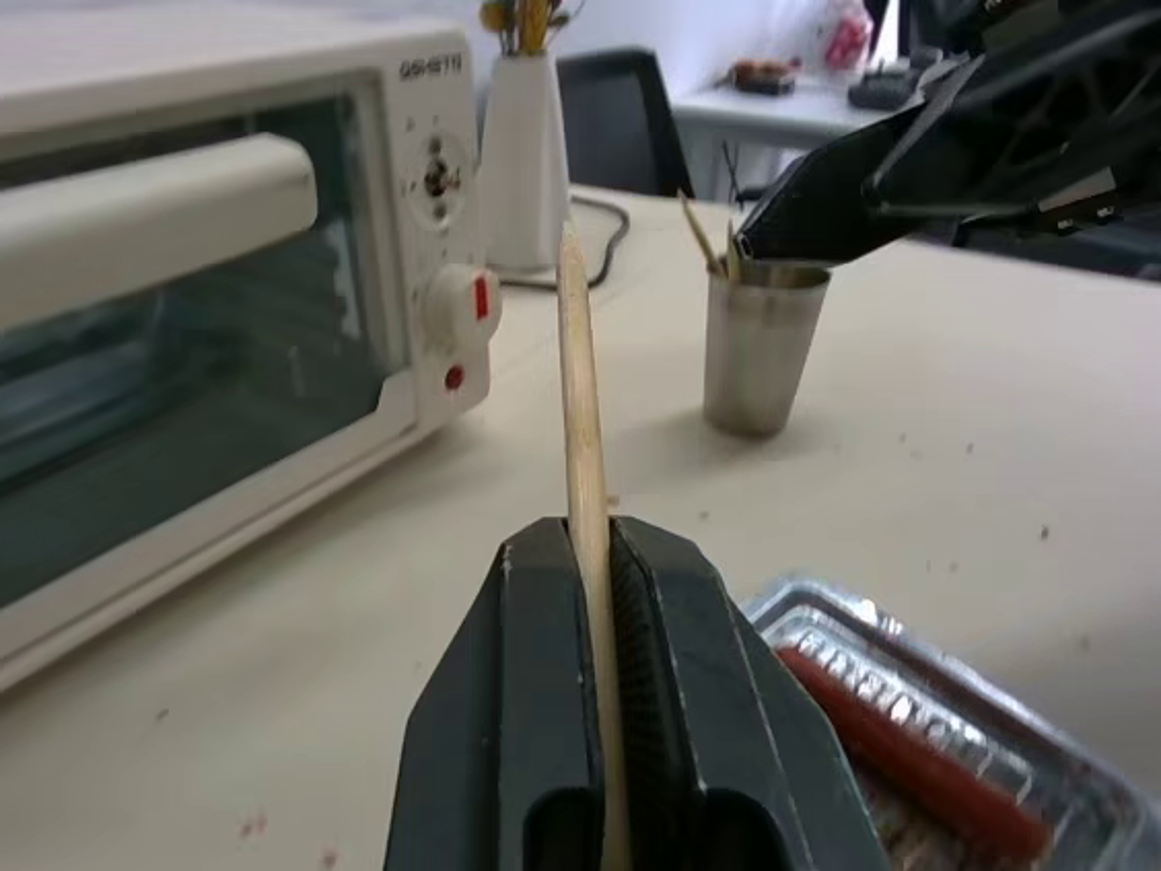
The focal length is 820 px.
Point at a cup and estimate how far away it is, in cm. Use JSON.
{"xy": [762, 318], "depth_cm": 39.6}
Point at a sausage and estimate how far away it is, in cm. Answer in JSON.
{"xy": [931, 777], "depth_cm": 24.4}
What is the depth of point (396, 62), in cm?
29.8
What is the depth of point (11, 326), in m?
0.194
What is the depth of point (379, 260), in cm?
33.2
